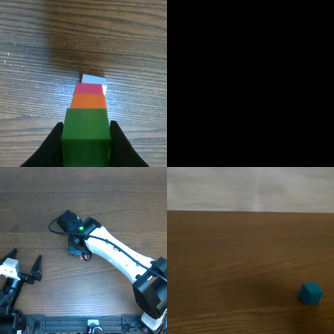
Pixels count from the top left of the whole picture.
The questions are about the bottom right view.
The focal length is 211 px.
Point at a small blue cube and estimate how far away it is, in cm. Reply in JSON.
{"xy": [311, 293], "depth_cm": 34.8}
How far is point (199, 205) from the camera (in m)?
0.64
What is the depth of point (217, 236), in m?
0.52
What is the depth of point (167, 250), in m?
0.44
